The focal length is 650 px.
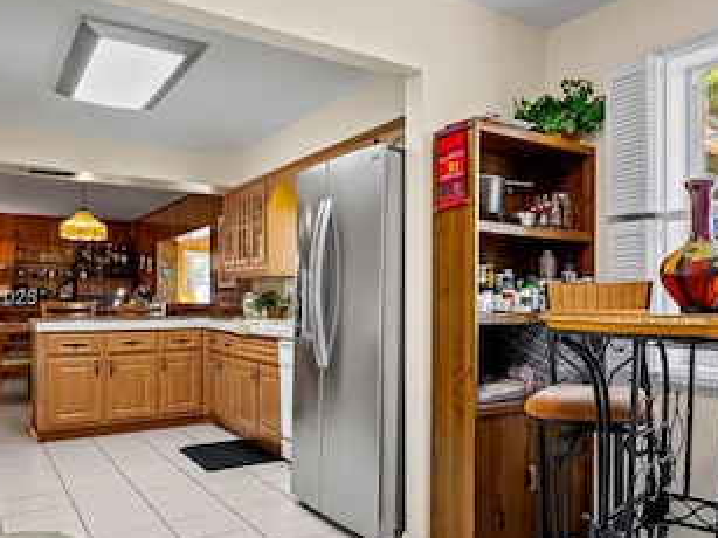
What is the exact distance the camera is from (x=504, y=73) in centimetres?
324

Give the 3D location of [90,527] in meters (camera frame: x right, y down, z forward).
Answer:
(-1.28, 1.28, 3.48)

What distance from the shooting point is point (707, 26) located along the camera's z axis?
8.27ft

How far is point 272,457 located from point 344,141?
226 centimetres

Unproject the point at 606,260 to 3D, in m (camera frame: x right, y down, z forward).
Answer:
(1.18, -0.04, 2.93)

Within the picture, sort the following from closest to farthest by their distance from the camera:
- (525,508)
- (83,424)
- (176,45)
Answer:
(525,508)
(176,45)
(83,424)

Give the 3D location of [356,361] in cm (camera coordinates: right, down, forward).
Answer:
(1, 45, 316)

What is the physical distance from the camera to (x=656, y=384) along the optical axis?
104 inches

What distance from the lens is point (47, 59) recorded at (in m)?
4.32

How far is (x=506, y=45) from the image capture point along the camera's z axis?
10.7 ft

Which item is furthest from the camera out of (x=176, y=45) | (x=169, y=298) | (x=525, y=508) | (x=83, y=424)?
(x=169, y=298)

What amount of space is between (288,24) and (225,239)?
4323 millimetres

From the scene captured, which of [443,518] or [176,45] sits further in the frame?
[176,45]

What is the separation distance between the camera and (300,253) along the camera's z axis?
11.8 ft

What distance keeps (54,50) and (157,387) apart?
2.74 m

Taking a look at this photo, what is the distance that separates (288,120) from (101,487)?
2.87m

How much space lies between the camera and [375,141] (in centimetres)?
419

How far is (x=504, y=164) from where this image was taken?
3.21 meters

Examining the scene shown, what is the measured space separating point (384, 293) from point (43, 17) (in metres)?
2.26

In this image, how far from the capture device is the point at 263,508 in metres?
3.62

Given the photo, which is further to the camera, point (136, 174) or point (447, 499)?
point (136, 174)

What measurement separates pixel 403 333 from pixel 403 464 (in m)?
0.61

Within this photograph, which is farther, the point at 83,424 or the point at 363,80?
the point at 83,424
